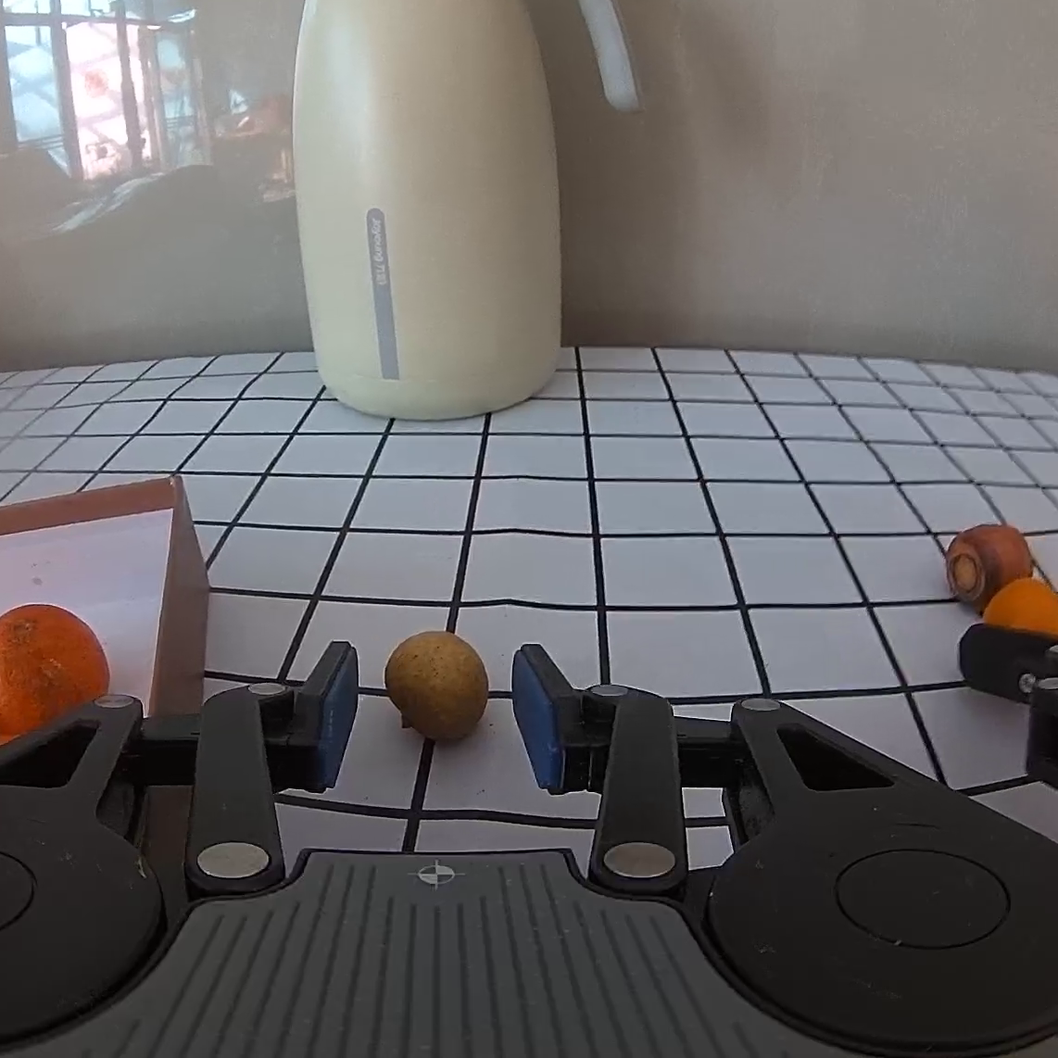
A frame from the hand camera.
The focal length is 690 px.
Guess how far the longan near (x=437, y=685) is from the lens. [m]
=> Somewhere near 0.17 m.
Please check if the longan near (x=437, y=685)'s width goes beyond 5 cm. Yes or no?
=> No.
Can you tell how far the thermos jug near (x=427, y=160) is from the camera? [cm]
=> It's roughly 28 cm from the lens.
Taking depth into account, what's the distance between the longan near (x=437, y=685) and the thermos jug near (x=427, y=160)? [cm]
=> My estimate is 22 cm.
